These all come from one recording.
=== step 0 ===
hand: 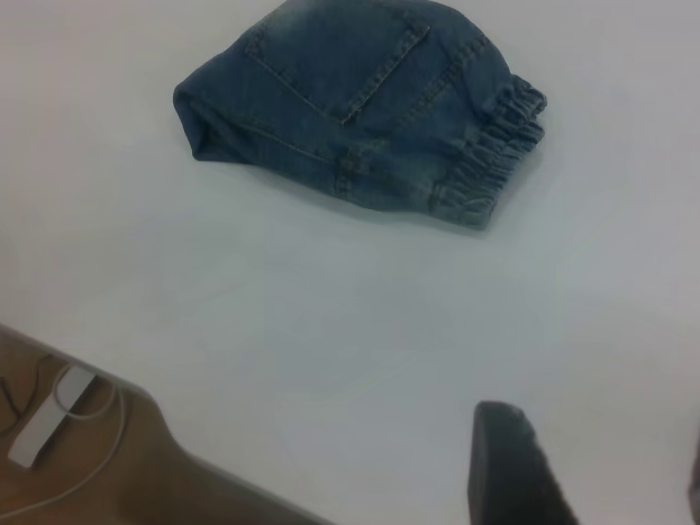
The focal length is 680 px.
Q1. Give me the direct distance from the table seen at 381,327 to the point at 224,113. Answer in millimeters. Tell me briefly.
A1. Roughly 219 mm.

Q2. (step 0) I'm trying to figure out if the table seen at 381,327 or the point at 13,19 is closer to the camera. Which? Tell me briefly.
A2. Should be the table seen at 381,327.

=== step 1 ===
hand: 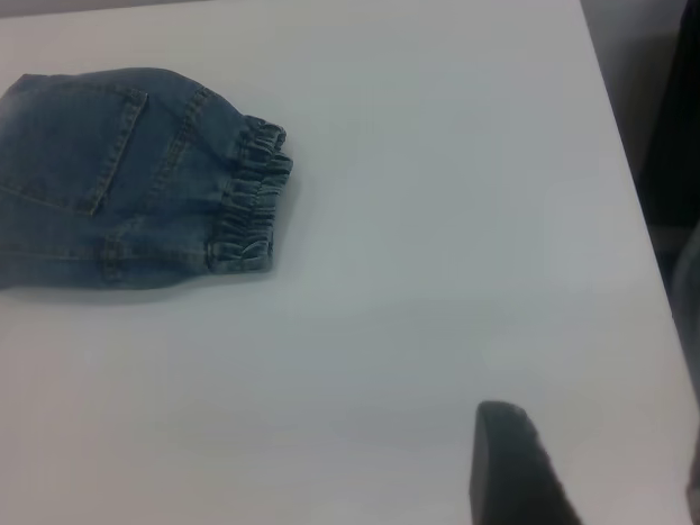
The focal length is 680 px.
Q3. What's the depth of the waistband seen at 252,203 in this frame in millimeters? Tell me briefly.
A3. The camera is 506 mm from the waistband seen at 252,203.

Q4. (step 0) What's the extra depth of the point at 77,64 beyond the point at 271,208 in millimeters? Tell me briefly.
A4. About 126 mm.

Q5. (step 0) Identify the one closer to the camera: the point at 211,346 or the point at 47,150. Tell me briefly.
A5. Looks like the point at 211,346.

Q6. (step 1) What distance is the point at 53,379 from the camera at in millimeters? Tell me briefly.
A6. The depth is 474 mm.

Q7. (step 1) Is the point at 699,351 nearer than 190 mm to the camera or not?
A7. no

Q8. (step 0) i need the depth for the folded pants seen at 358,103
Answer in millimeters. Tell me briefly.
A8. About 532 mm.

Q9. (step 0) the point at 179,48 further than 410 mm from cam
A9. yes

